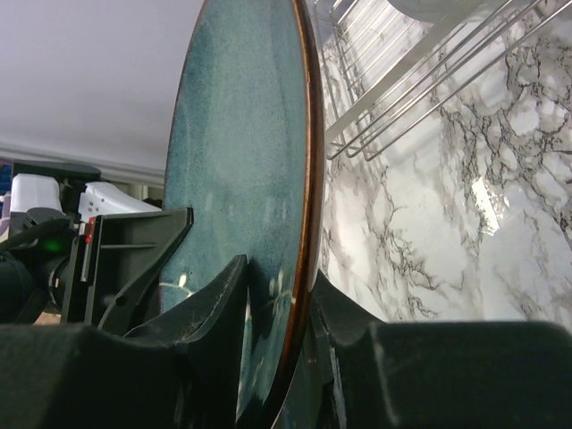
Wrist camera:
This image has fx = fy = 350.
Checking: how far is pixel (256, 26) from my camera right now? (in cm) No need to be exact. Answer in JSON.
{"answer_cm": 15}
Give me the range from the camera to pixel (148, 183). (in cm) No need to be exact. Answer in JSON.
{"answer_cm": 82}
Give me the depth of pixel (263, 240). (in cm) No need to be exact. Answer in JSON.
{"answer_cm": 13}
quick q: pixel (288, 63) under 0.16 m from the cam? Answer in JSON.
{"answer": true}
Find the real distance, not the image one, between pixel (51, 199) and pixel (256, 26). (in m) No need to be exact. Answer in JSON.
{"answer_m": 0.44}
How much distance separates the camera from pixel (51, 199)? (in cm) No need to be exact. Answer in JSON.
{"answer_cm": 46}
